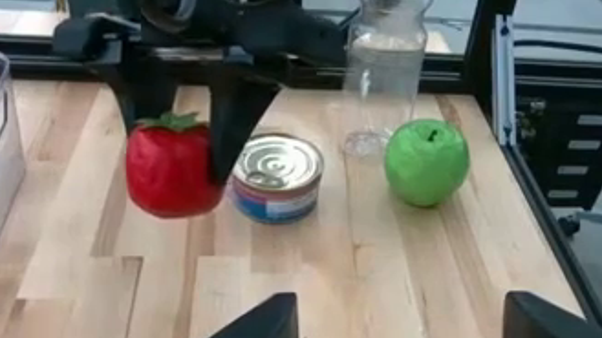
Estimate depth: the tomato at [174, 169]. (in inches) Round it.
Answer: 14 inches
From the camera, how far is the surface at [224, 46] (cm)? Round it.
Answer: 34 centimetres
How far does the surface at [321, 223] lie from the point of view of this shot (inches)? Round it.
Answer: 21 inches
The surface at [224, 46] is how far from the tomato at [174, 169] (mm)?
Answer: 76 millimetres
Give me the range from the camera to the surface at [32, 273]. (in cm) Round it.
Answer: 48 centimetres
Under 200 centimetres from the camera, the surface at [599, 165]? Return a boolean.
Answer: true
